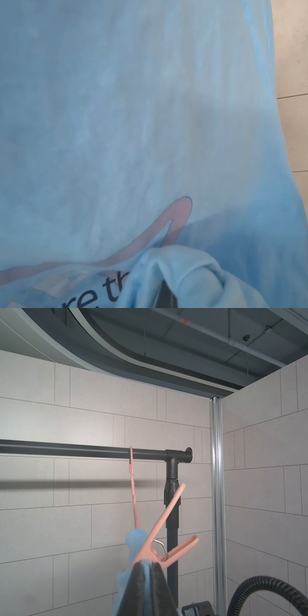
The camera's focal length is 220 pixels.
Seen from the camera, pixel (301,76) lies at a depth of 0.28 m.
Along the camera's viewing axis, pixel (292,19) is 0.25 m out.
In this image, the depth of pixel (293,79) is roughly 0.29 m.
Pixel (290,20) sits 0.26 m from the camera.
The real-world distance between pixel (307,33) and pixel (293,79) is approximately 0.05 m.
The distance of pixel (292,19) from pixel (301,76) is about 0.07 m.
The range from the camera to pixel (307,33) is 0.26 m.
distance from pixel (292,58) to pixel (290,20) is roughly 0.04 m
